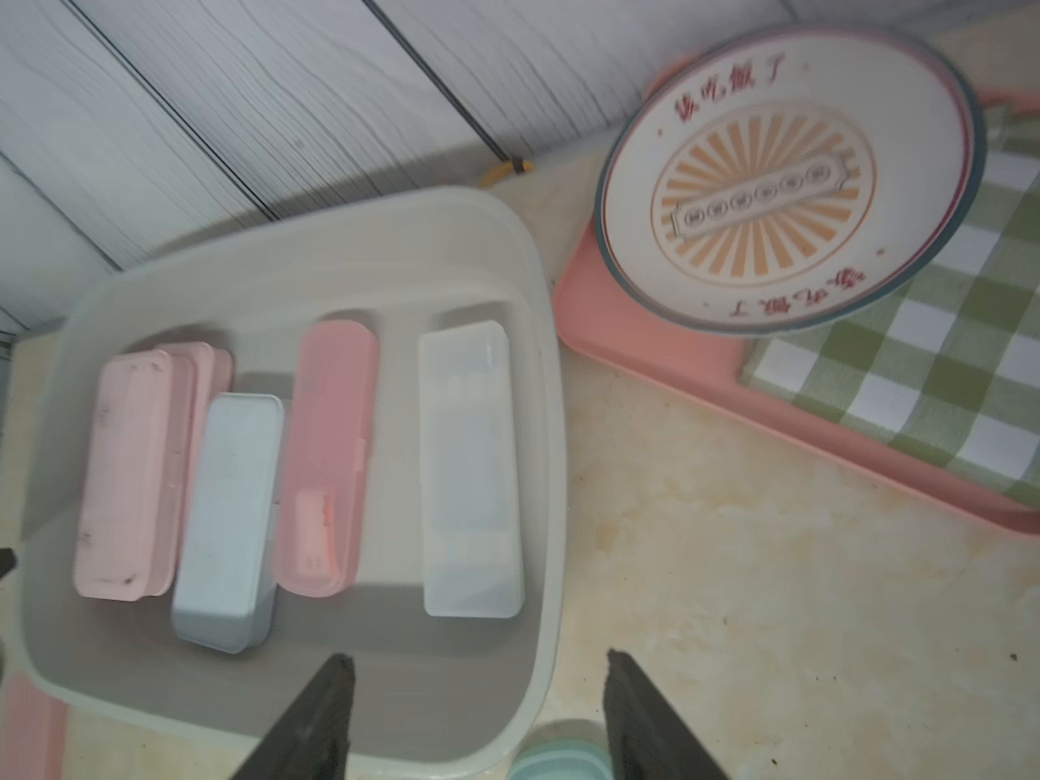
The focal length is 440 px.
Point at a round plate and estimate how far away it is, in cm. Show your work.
Pixel: (769, 188)
Edge pixels: (723, 47), (857, 308)
Size in pixels = √((857 − 723)² + (308 − 47)²) = 293 px
Physical size ≈ 19.4 cm
Distance = focal length × physical size ÷ size in pixels = 440 × 19.4 ÷ 293 = 29.1 cm
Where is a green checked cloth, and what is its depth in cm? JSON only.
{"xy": [981, 352], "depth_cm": 23.5}
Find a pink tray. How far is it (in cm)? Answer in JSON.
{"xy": [642, 337], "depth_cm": 31.4}
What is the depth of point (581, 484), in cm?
31.4
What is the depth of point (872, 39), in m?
0.265
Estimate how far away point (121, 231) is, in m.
0.425
